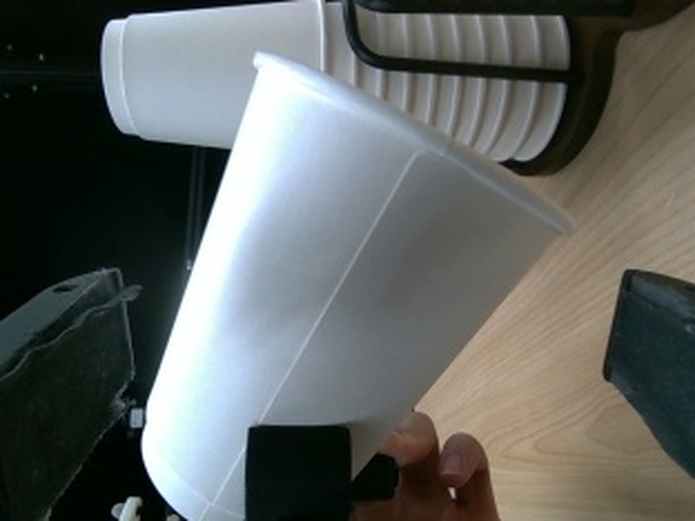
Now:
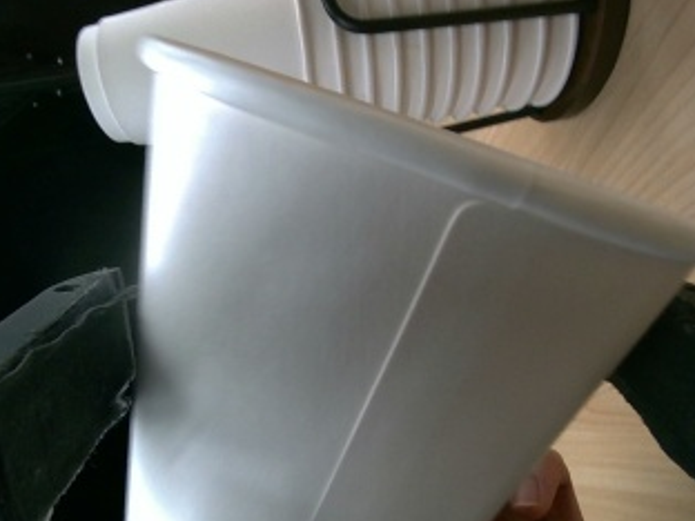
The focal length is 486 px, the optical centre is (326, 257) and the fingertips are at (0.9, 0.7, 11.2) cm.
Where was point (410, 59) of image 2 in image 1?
[418, 97]
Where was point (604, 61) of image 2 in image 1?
[584, 128]
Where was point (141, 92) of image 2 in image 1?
[159, 89]
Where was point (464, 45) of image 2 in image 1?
[466, 94]
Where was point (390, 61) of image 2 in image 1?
[400, 96]
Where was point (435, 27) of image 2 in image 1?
[443, 74]
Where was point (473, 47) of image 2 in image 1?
[474, 97]
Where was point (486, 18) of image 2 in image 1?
[489, 74]
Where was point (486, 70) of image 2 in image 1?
[483, 119]
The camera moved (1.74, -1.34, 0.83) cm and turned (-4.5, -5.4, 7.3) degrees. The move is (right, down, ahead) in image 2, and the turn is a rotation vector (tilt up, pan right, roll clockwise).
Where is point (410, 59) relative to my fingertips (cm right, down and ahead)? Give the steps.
Same point in image 1: (418, 97)
Lens distortion: small
With the camera's turn undone = (418, 97) rotated by (4.5, 5.4, -7.3) degrees = (445, 36)
Disparity in x = 445 - 410 = 35 px
Pixels from centre = 445 - 326 = 119 px
Depth = (focal length * move right - pixels from centre * move ahead) / disparity = (486 * 1.74 - 119 * 0.83) / 35 = (845.64 - 98.77) / 35 = 746.87 / 35 = 21.3 cm
Right of the camera = (x - centre x) * depth / focal length = (410 - 326) * 21.3 / 486 = 3.7 cm
Down from the camera = (y - centre y) * depth / focal length = (59 - 257) * 21.3 / 486 = -8.7 cm
From the fingertips = (right, down, depth) - fingertips = (3.7, -8.7, 21.3) - (0.9, 0.7, 11.2) = (2.8, -9.4, 10.1) cm
Would closing now pinch that exact spot? no
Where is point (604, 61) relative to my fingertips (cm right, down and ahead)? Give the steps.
Same point in image 1: (584, 128)
Lens distortion: small
With the camera's turn undone = (584, 128) rotated by (4.5, 5.4, -7.3) degrees = (631, 40)
Disparity in x = 631 - 604 = 27 px
Pixels from centre = 631 - 326 = 305 px
Depth = (focal length * move right - pixels from centre * move ahead) / disparity = (486 * 1.74 - 305 * 0.83) / 27 = (845.64 - 253.15) / 27 = 592.49 / 27 = 21.9 cm
Right of the camera ~ 12.7 cm
Down from the camera ~ -9.0 cm
From the fingertips = (right, down, depth) - fingertips = (12.7, -9.0, 21.9) - (0.9, 0.7, 11.2) = (11.8, -9.7, 10.7) cm
Would closing now pinch that exact spot? no
